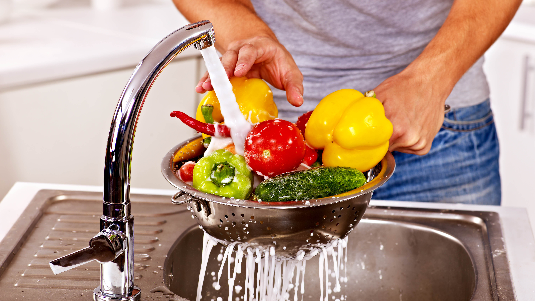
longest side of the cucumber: 5.5 inches.
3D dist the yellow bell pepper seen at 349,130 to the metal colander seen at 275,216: 7.2 inches.
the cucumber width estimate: 1.4 inches.
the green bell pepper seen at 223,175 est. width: 3.0 inches.
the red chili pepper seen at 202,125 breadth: 0.5 inches.
